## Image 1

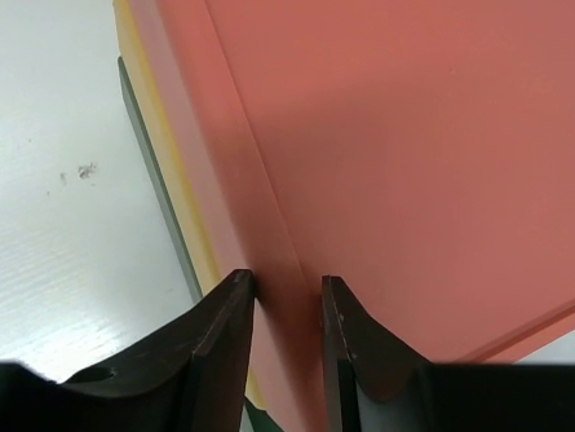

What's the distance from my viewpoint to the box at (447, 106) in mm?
It's roughly 172 mm from the lens.
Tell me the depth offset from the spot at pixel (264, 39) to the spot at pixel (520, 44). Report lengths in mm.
I'd say 28 mm.
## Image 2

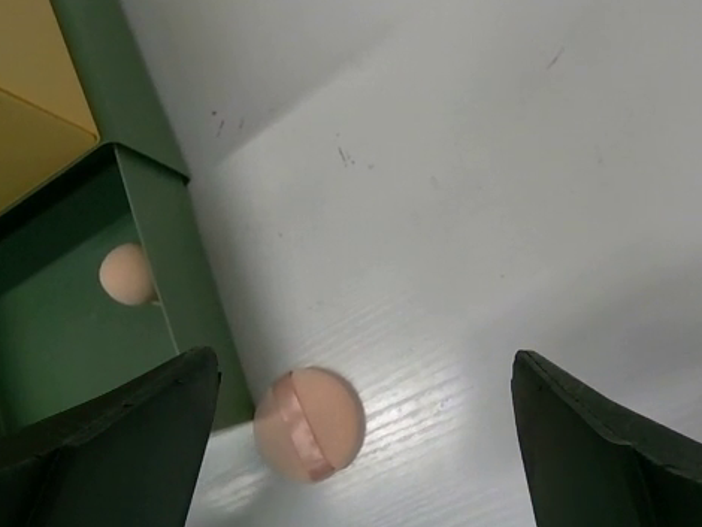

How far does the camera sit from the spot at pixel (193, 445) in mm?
The camera is 133 mm from the spot at pixel (193, 445).
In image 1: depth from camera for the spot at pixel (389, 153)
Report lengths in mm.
That's 164 mm.
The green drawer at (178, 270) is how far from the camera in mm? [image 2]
The green drawer at (178, 270) sits about 314 mm away.
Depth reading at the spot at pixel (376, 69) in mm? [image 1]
About 166 mm.
